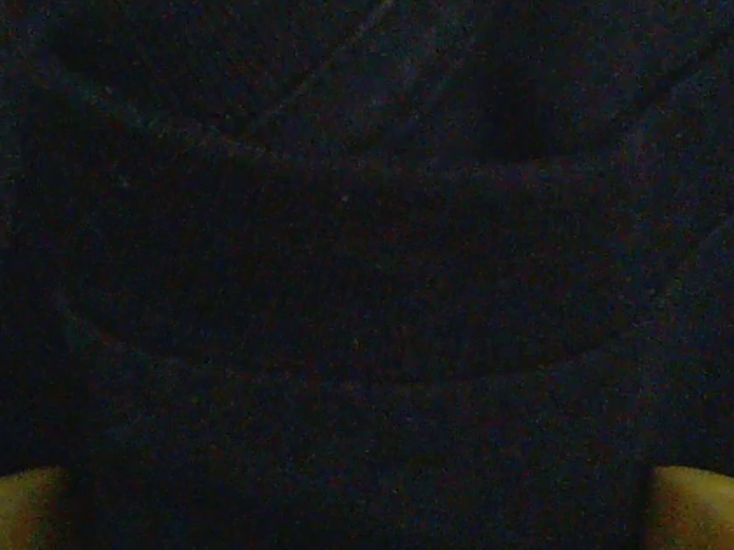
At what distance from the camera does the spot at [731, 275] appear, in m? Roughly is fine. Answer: 0.11 m
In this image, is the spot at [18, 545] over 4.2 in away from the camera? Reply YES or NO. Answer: NO
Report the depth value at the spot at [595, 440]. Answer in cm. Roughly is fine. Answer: 10 cm
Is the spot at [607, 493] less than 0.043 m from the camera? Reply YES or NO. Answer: NO
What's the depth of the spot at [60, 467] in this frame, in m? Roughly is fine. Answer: 0.09 m
